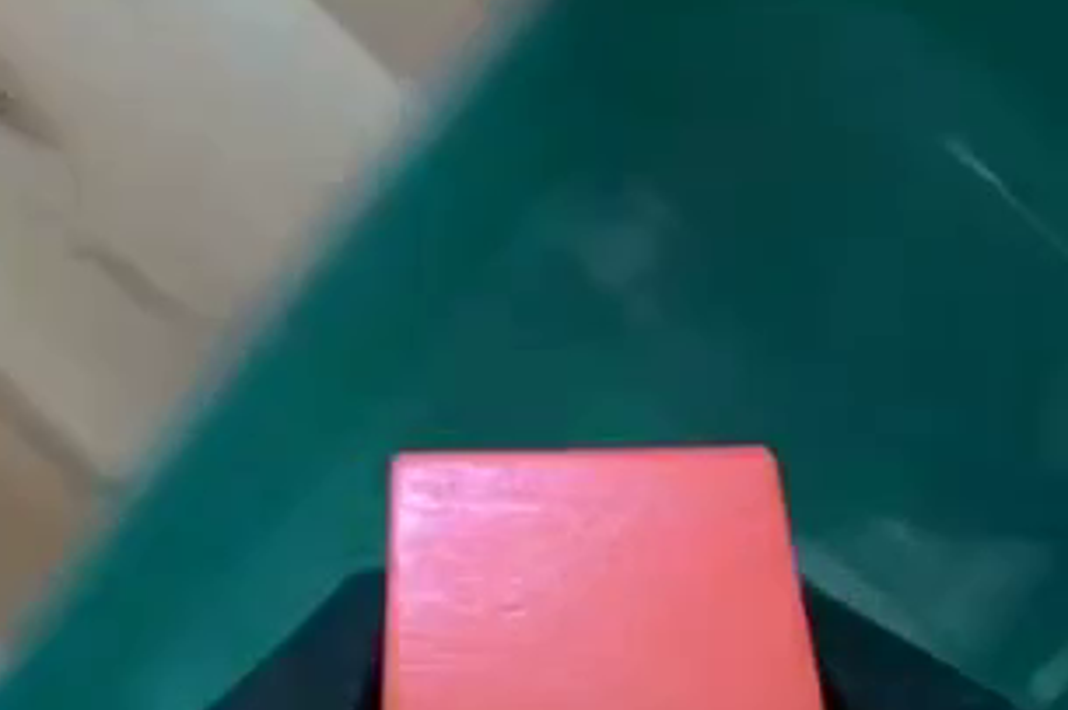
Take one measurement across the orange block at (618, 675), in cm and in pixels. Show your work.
Actual span ≈ 3.1 cm
Opposite edges: (383, 682), (813, 670)
Span in the image = √((813 − 383)² + (682 − 670)²) = 430 px
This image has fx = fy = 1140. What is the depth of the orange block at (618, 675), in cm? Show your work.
Depth = focal length × actual span / span in the image = 1140 × 3.1 / 430 = 8.2 cm
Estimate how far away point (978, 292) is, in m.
0.170
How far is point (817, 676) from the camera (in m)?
0.082
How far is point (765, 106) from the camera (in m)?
0.173
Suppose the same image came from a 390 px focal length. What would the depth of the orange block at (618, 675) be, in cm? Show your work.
Depth = focal length × actual span / span in the image = 390 × 3.1 / 430 = 2.8 cm
